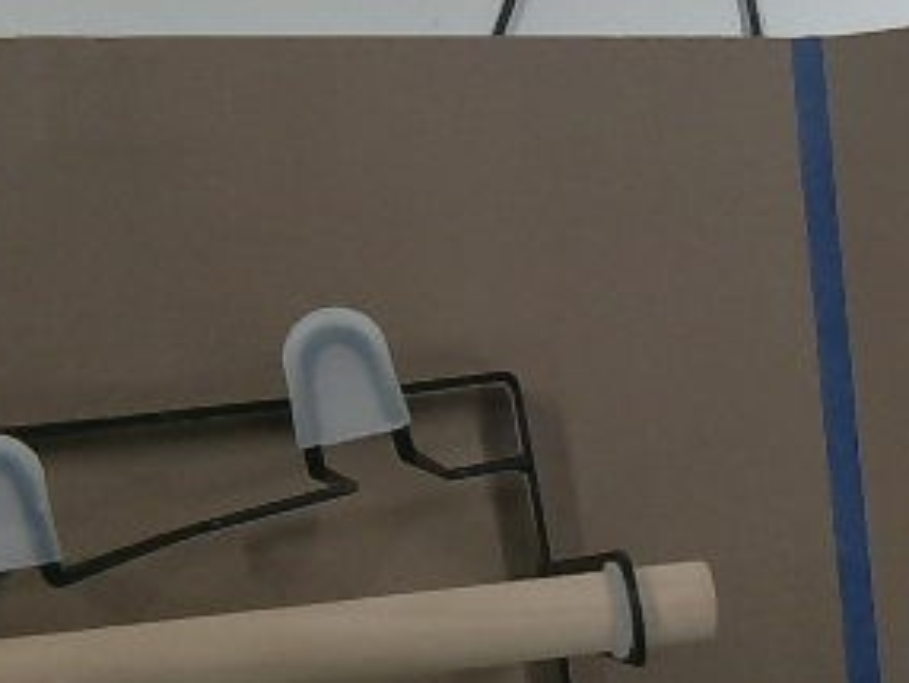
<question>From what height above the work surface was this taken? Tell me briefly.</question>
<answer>It's 43.1 cm up.</answer>
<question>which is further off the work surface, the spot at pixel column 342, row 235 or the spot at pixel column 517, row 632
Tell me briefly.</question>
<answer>The spot at pixel column 517, row 632 is higher.</answer>
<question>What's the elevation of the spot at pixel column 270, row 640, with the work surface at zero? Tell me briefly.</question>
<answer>It's 18.0 cm up.</answer>
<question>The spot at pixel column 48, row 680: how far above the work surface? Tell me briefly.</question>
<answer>Its height is 18.2 cm.</answer>
